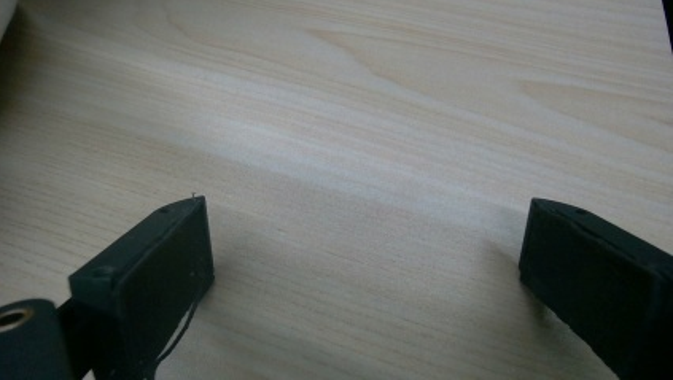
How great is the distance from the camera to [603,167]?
0.116m

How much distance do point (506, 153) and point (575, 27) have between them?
80mm

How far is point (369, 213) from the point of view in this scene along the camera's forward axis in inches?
4.23

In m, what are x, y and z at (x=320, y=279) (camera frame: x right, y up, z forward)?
(-0.005, -0.025, 0.098)

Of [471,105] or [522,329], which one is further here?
[471,105]

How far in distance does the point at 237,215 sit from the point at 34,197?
67 millimetres

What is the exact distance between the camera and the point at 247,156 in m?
0.117

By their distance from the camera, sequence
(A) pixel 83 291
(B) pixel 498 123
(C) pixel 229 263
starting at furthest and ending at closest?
1. (B) pixel 498 123
2. (C) pixel 229 263
3. (A) pixel 83 291

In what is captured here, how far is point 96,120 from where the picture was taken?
0.407 feet

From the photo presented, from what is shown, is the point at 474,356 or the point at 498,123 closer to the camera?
the point at 474,356

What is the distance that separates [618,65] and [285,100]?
13.3cm

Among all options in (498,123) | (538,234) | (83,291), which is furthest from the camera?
(498,123)

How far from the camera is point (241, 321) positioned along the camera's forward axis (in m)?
0.092

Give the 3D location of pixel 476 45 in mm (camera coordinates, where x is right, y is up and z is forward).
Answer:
(58, 60, 143)

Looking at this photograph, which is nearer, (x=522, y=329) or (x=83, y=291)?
(x=83, y=291)

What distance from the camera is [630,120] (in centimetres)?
12.5

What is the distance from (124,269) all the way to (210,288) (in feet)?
0.144

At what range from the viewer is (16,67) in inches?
5.35

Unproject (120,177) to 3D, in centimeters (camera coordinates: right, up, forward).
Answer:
(-7.1, 0.4, 11.3)

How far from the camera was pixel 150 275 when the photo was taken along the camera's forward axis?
0.060m

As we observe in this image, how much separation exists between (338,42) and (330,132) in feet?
0.154

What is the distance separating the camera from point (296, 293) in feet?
0.315

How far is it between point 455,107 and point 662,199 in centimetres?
7.1
